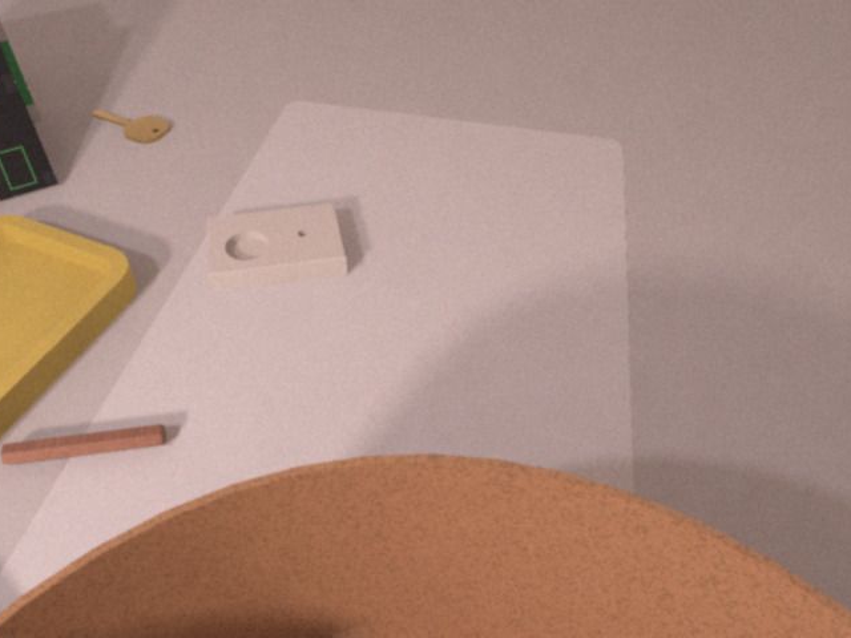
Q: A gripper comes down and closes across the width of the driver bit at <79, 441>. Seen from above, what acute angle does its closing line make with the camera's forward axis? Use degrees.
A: 12
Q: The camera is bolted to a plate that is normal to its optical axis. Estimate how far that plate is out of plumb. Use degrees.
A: 48
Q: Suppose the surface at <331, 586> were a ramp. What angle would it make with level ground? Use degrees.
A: 86
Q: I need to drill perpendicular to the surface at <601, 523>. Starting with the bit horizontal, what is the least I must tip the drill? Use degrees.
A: 1
